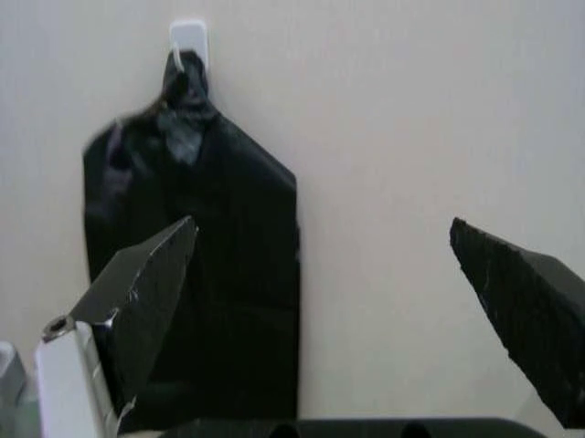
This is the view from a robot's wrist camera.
[request] Say how far the surface at x=439, y=83 is from the surface at x=76, y=287.
A) 59.5 cm B) 38.3 cm C) 24.6 cm D) 92.5 cm
[reply] A
[request] The surface at x=439, y=83 or the surface at x=253, y=344, which one's closer?
A) the surface at x=253, y=344 B) the surface at x=439, y=83
[reply] B
[request] What depth does the camera see the surface at x=137, y=18 at?
A) 9.1 cm B) 40.0 cm C) 4.4 cm D) 19.1 cm
[reply] B
[request] Tell me how far into the scene the surface at x=422, y=114 sits, measured from the camera.
A) 37.0 cm B) 78.7 cm
[reply] A
[request] At what distance from the camera does the surface at x=256, y=276 appear?
A) 40.5 cm B) 80.7 cm
[reply] A
[request] What's the distance to the surface at x=414, y=207 from the camera position?
A) 39.1 cm B) 56.1 cm C) 80.5 cm D) 27.2 cm
[reply] A
[request] Tell me the distance from the camera to the surface at x=76, y=287.
A) 82.9 cm B) 17.5 cm C) 29.4 cm D) 49.3 cm
[reply] D
